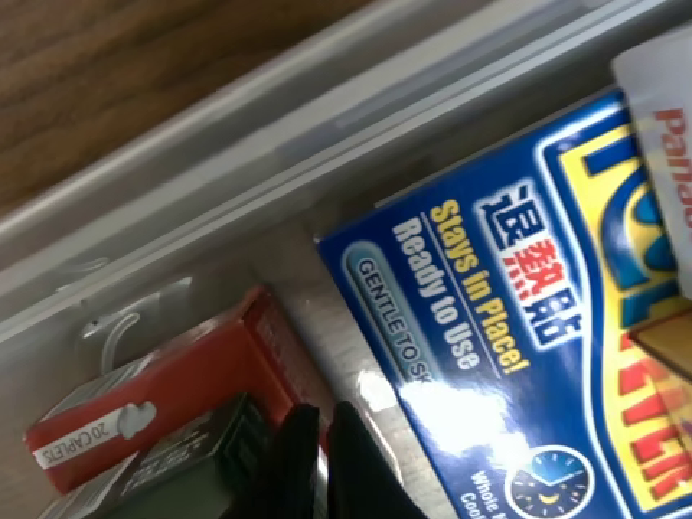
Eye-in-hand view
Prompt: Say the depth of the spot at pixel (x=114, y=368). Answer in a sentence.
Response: That's 6 inches.

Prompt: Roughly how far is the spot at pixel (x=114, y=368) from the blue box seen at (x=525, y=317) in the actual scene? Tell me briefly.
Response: Best guess: 5 inches.

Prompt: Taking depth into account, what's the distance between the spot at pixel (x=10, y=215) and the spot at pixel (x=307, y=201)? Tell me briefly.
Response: Around 4 inches, point to point.

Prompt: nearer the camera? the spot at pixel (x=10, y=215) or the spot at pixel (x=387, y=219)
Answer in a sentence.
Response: It's the spot at pixel (x=387, y=219).

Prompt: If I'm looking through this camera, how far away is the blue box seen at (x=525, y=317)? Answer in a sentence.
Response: It's about 4 inches away.

